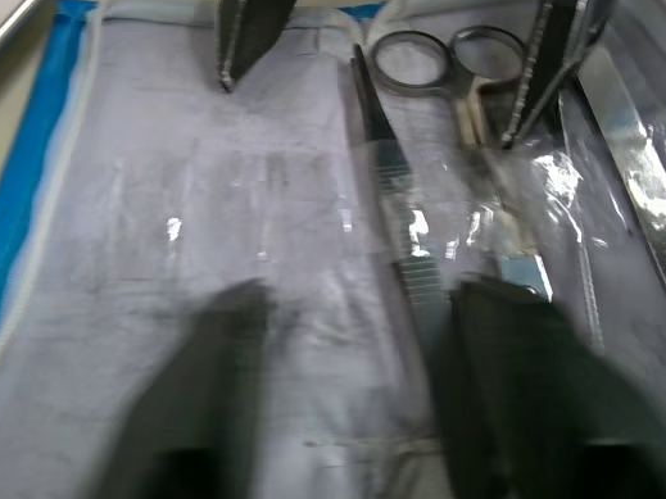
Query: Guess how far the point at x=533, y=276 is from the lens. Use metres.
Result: 0.108 m
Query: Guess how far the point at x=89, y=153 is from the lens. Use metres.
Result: 0.121 m
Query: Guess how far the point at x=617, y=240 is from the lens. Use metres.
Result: 0.110 m
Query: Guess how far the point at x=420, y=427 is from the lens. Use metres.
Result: 0.091 m
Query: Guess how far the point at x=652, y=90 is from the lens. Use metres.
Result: 0.138 m
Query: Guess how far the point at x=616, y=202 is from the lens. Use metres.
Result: 0.115 m
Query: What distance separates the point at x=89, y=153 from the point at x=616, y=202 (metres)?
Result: 0.125 m
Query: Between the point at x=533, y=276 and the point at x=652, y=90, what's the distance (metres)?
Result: 0.073 m
